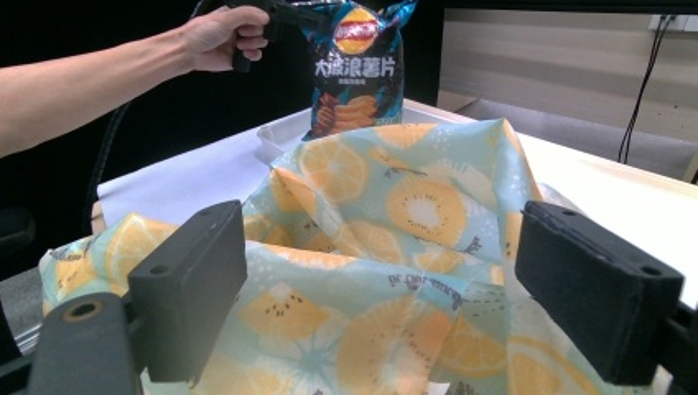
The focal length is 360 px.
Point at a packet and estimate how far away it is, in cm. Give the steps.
Pixel: (358, 48)
Edges: (315, 69), (404, 69)
Apparent size = 404 - 315 = 89 px
Real size ≈ 11.4 cm
Distance = focal length * real size / apparent size = 360 * 11.4 / 89 = 46.1 cm
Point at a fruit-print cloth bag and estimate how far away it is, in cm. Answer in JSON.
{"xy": [384, 308], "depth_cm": 13.1}
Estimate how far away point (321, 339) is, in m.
0.133
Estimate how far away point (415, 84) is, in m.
1.399
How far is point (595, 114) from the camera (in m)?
1.333
